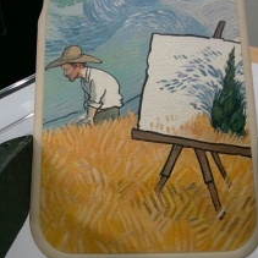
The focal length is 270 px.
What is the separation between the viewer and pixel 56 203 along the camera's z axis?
0.269 ft

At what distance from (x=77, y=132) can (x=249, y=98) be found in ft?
0.19

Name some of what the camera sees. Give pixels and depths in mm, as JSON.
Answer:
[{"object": "case", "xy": [143, 157], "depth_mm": 84}]

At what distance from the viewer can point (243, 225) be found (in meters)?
0.08

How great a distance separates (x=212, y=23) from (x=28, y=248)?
0.751 ft

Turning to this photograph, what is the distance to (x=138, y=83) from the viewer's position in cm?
8.7

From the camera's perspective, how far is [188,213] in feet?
0.27

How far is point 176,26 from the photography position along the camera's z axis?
91 millimetres

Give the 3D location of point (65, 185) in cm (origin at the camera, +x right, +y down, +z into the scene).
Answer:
(-2.0, 1.8, 8.2)

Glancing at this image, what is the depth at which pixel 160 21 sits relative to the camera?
0.298 ft

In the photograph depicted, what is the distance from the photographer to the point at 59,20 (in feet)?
0.29

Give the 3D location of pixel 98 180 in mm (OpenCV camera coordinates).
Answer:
(-10, 16, 82)

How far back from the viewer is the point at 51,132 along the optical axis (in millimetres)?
84

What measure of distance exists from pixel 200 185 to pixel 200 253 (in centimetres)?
2.1
